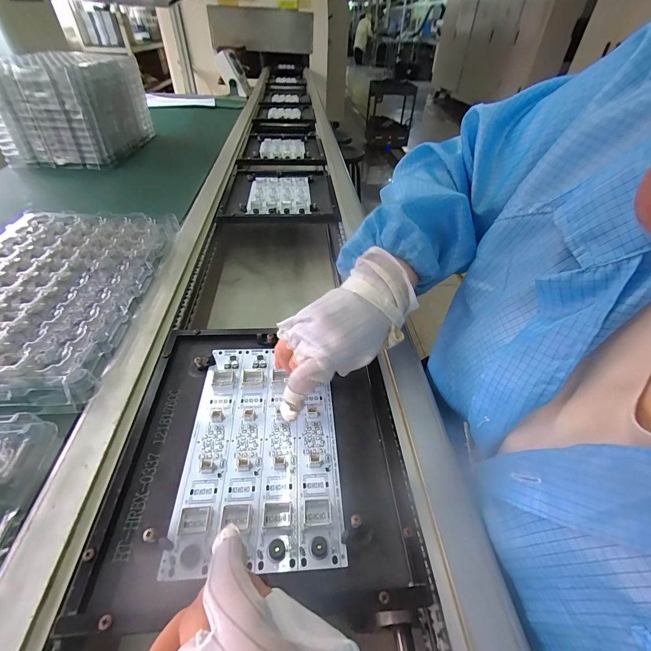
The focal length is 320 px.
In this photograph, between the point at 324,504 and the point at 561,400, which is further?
the point at 324,504

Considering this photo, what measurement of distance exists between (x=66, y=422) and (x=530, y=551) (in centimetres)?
37.2

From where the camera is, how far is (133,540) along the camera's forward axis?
234 millimetres

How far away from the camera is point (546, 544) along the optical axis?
18.5 cm

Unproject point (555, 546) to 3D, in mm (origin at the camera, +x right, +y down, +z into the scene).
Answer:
(128, 123, 180)

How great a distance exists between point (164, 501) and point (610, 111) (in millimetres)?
407

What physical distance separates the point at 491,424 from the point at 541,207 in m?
0.161

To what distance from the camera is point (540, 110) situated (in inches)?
10.92

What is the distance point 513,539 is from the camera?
0.209 m

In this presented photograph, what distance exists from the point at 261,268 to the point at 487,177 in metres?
0.482

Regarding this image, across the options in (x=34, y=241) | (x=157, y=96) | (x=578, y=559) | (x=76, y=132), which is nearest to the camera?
(x=578, y=559)

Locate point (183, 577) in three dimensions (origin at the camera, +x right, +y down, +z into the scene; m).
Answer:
(-0.096, 0.171, 0.220)

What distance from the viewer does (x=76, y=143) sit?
0.688m

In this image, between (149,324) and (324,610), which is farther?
(149,324)

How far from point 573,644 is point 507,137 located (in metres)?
0.378

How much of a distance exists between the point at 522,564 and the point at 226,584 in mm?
181

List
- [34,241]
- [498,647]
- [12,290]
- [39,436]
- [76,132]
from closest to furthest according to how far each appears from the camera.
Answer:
1. [498,647]
2. [39,436]
3. [12,290]
4. [34,241]
5. [76,132]

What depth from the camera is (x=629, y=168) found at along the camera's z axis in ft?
0.580

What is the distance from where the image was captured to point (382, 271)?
0.295 m

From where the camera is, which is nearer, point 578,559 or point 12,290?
point 578,559

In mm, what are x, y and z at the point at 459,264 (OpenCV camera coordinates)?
(132, -60, 318)

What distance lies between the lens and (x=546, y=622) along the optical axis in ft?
0.638

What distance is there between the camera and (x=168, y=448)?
285mm
